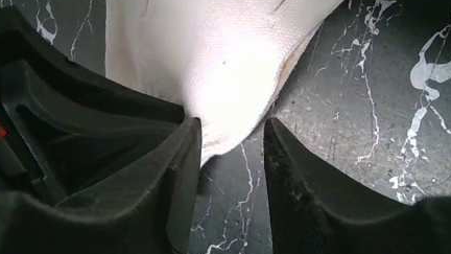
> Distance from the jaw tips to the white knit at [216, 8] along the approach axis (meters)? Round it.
approximately 0.09 meters
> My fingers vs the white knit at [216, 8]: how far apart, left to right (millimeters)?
left: 11 millimeters
